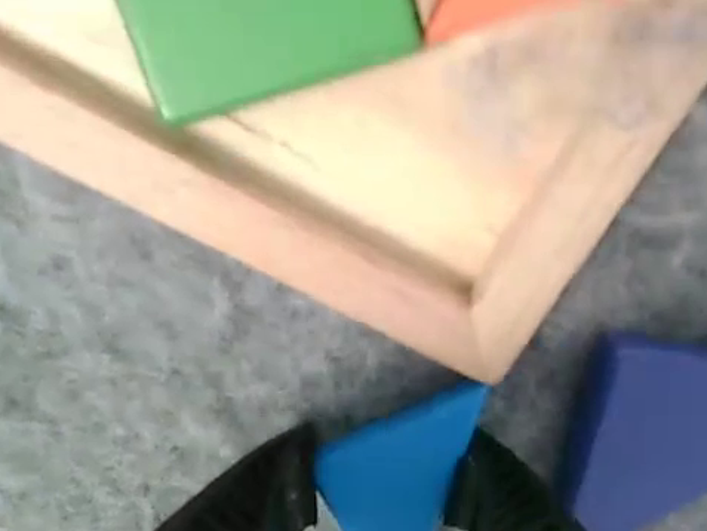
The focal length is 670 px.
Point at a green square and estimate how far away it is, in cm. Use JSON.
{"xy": [269, 37], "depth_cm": 8.6}
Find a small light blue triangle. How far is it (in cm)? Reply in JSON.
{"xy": [393, 485], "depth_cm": 11.6}
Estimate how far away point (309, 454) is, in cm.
11.7
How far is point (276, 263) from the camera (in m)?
0.098
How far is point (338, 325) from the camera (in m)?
0.111
